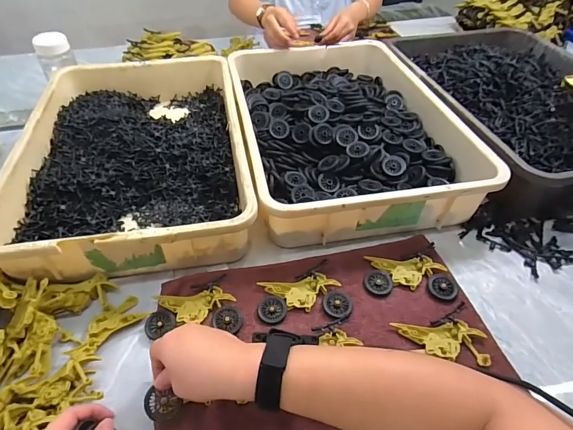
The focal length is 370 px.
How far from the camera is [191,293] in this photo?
0.473 meters

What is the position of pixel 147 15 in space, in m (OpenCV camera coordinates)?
(-0.820, -1.169, 2.112)

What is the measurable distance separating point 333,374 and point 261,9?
84.3 cm

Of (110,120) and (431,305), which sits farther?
(110,120)

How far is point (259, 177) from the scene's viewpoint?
51.9cm

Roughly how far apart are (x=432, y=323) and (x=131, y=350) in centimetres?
37.3

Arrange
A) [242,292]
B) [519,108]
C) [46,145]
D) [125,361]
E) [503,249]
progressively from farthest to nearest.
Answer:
[519,108], [46,145], [503,249], [242,292], [125,361]

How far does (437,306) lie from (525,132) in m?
0.426

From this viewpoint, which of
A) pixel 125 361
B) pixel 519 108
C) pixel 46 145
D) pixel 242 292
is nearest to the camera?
pixel 125 361

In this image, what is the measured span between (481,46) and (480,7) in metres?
0.283

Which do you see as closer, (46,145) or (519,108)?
(46,145)

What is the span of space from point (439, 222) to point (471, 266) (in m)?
0.076

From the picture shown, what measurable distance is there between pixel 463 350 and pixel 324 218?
230 millimetres

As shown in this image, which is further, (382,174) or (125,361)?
(382,174)

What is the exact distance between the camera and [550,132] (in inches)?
27.79

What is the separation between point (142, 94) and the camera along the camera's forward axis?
808 mm

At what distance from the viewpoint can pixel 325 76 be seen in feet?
2.778

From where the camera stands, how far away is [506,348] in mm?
456

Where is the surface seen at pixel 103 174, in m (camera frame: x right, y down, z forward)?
(-0.295, -0.064, 0.572)

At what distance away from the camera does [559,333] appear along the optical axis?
468 mm

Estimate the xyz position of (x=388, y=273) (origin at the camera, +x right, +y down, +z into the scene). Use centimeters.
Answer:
(13.8, 8.1, 51.0)

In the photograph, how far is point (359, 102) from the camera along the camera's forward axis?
0.688m

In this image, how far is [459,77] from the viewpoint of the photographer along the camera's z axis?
0.773 m
